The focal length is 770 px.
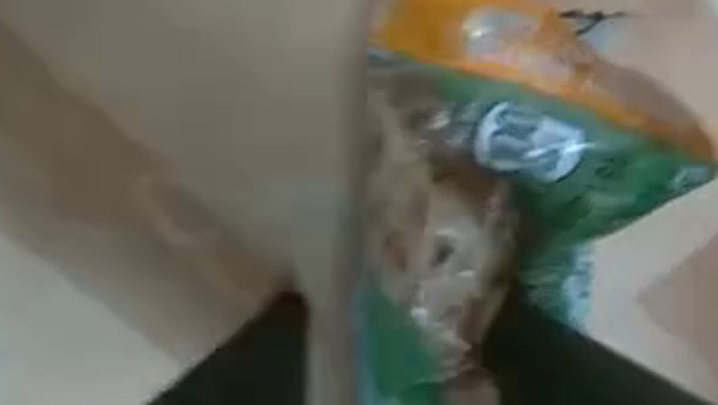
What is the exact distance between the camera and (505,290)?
0.099 m

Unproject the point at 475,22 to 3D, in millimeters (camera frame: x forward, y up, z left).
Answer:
(86, 20, -13)

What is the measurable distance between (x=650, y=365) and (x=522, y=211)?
55 millimetres

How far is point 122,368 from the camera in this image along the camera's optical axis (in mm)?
101

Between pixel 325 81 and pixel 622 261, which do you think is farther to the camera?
pixel 622 261

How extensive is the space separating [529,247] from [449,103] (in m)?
0.022

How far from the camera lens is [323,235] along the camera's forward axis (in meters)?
0.101

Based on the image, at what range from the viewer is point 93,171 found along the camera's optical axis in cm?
8.8

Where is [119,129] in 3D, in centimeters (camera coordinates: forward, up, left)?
(8.6, 0.8, 2.7)

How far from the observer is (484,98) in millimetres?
86

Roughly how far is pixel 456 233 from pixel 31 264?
5.1 centimetres

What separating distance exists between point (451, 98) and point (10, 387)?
6.7 centimetres

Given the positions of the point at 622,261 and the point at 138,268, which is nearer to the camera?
the point at 138,268

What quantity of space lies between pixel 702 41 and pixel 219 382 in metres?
0.077

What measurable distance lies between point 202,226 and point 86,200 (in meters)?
0.014

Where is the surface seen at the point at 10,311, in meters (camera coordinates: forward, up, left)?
(0.093, -0.013, 0.043)

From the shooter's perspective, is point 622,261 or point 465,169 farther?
point 622,261

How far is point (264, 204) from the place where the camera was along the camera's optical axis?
96 millimetres

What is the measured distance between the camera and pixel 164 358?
0.103 metres

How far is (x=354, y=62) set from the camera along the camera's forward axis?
91mm

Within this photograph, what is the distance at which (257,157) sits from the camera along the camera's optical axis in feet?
0.305
